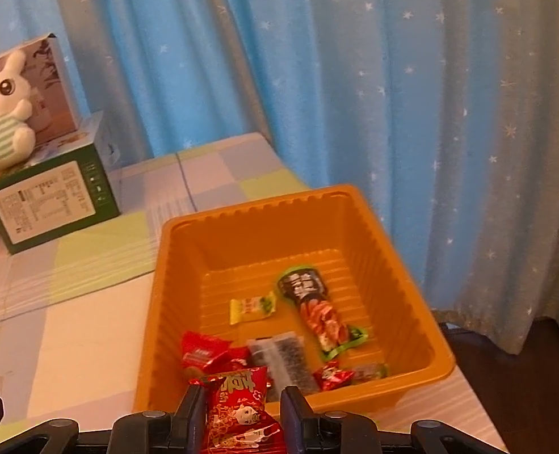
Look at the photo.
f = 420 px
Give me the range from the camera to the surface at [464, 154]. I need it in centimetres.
95.8 centimetres.
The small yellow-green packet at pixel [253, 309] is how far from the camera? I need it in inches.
15.6 inches.
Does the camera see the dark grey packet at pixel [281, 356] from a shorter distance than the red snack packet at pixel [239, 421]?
No.
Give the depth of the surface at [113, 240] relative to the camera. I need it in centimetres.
56.9 centimetres.
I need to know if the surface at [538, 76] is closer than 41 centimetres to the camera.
No.
